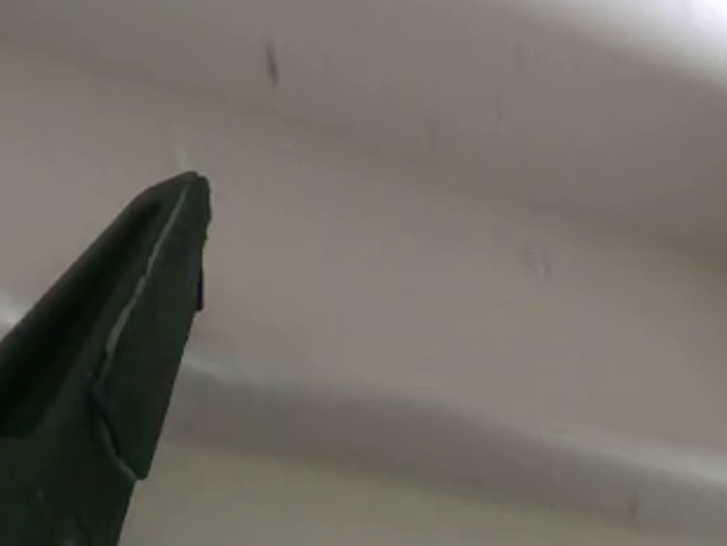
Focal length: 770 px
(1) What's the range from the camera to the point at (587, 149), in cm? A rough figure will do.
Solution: 25 cm, roughly.
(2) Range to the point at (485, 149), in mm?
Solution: Approximately 252 mm.
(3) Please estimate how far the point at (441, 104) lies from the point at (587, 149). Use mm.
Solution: Somewhere around 53 mm.
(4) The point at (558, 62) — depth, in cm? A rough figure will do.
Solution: Close to 24 cm.
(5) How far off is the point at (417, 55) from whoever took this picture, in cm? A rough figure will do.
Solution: Roughly 24 cm from the viewpoint.
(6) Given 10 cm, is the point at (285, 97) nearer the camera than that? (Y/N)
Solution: N.
